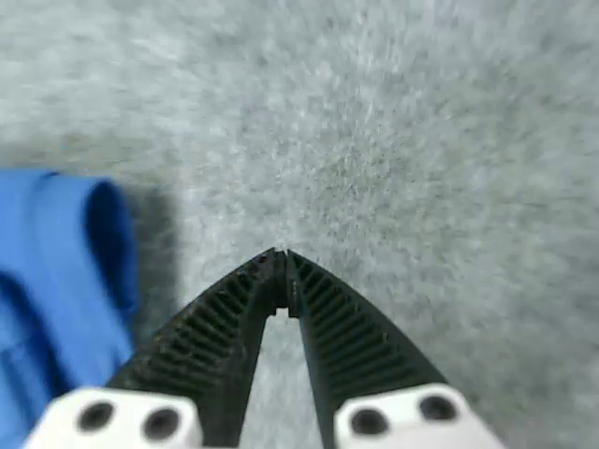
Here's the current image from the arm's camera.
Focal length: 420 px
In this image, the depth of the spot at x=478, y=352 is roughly 0.15 meters.
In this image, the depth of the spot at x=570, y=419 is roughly 0.15 meters.
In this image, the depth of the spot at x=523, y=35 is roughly 0.14 meters.
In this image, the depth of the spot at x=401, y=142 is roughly 0.14 meters.
